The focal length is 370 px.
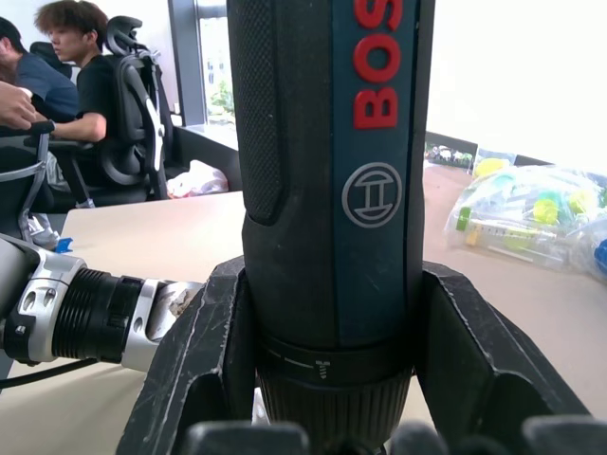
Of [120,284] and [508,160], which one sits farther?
[508,160]

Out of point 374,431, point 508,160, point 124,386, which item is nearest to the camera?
point 374,431

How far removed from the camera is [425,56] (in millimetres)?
61

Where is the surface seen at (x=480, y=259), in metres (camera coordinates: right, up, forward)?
(0.221, -0.043, 0.470)

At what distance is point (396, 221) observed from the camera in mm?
65

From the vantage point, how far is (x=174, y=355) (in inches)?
2.35

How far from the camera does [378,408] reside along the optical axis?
0.079 m

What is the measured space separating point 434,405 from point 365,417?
15mm

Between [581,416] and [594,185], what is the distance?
58.4 cm

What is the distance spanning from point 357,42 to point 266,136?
20mm

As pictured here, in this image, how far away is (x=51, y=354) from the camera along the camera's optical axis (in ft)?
0.697

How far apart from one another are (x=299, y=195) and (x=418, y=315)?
0.038 meters

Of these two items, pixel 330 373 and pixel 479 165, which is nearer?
pixel 330 373

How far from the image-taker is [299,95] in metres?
0.058

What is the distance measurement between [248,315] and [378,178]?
3.7 centimetres

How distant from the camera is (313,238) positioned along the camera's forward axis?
0.064m

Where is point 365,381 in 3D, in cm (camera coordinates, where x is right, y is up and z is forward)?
(1.2, -3.1, 7.5)

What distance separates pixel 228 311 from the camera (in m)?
0.066

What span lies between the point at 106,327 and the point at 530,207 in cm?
48.8

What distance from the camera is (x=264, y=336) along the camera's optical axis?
77 mm

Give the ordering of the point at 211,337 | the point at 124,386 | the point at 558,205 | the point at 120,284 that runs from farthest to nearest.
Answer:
the point at 558,205 > the point at 124,386 > the point at 120,284 > the point at 211,337

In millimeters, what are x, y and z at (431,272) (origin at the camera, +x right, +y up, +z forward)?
(26, -10, 76)

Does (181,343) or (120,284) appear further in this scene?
(120,284)
